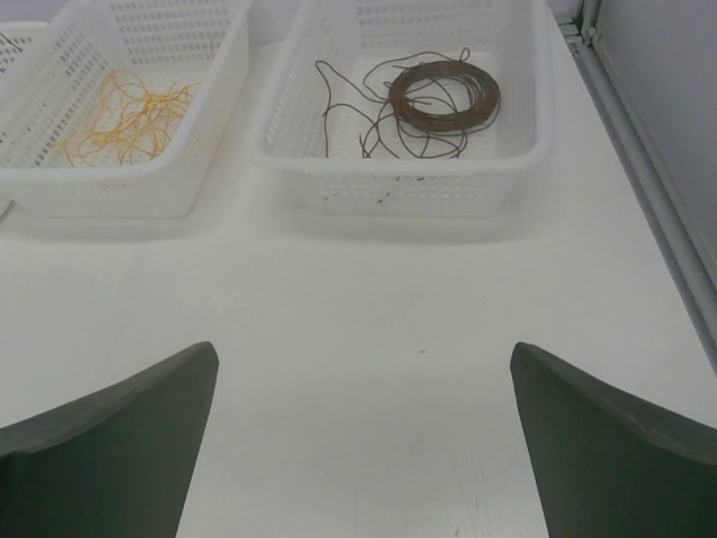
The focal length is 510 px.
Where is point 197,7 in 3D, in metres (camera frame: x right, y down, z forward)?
(-0.209, -0.340, 0.680)

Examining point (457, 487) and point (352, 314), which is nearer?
point (457, 487)

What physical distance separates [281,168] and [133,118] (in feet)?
1.14

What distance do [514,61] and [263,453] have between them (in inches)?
19.49

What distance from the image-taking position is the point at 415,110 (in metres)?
0.59

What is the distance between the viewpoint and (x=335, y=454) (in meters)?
0.39

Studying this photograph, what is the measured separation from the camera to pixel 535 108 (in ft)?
1.46

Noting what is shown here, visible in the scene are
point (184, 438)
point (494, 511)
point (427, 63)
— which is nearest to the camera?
point (184, 438)

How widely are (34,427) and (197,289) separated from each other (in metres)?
0.43

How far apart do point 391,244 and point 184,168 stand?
0.705 ft

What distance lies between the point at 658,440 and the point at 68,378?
19.86 inches

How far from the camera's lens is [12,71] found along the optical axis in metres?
0.60

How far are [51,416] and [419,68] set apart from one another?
63.1 cm

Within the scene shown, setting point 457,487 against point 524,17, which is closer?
point 457,487

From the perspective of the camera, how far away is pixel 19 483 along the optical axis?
0.215 ft

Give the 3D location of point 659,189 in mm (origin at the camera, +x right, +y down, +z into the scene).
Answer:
(307, -81, 518)

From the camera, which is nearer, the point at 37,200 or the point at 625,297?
the point at 625,297

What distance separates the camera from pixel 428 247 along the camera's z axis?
49.4 cm

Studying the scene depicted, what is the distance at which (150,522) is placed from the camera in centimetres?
10.4

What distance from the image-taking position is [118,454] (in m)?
0.09

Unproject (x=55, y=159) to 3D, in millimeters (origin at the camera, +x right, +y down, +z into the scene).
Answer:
(-370, -134, 633)

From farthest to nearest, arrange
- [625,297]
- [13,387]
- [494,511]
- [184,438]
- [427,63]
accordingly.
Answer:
[427,63] → [13,387] → [625,297] → [494,511] → [184,438]

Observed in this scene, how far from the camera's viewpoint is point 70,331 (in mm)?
496
